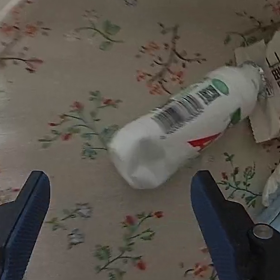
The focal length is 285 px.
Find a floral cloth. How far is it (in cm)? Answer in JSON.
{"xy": [130, 23], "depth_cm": 20.6}
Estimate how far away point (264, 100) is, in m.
0.193
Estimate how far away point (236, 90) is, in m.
0.169
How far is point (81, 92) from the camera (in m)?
0.194
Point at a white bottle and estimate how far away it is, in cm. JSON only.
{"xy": [186, 125], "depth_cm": 15.7}
